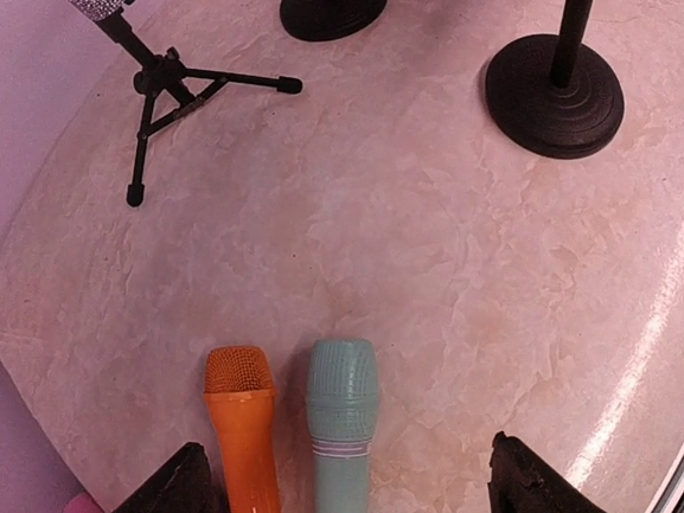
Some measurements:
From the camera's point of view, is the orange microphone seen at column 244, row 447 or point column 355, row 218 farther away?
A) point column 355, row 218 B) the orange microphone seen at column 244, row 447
A) point column 355, row 218
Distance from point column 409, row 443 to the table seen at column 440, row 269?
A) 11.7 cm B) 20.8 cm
A) 11.7 cm
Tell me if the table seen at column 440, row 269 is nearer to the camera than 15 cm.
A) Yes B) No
B) No
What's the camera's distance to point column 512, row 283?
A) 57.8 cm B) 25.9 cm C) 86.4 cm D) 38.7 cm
B) 25.9 cm
